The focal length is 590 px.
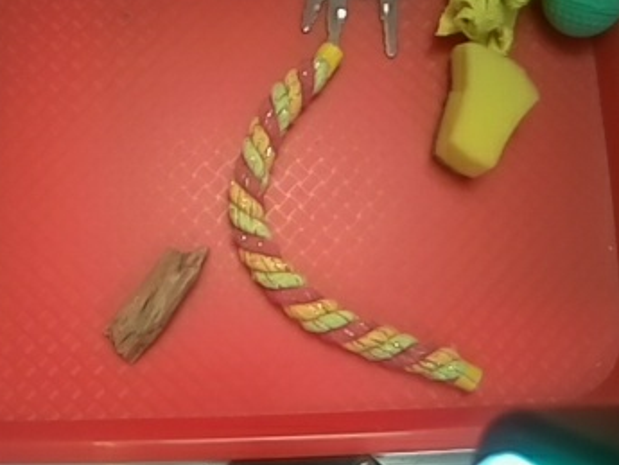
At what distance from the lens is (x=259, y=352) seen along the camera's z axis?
28.0cm

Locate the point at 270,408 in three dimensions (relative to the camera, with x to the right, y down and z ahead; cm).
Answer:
(-1.8, 8.3, 27.6)

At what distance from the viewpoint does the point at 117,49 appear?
302mm

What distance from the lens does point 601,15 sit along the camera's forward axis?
299mm

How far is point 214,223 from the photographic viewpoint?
29.0 centimetres

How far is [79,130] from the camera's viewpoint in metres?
0.291

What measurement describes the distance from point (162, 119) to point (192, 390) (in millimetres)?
135

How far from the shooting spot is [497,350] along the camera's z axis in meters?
0.292

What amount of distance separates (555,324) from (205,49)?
22.4 centimetres

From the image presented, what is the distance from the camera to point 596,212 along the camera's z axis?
31.3 cm

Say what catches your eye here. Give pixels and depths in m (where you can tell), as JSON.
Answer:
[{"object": "yellow sponge", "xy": [481, 112], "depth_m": 0.281}, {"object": "big red tray", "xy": [38, 122], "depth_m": 0.290}, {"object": "twisty rope", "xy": [252, 223]}]

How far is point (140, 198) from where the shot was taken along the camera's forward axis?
288mm

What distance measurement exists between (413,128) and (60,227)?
0.599 feet

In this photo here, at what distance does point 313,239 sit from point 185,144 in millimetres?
79

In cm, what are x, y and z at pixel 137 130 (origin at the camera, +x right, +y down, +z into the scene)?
(-8.5, -5.2, 29.5)
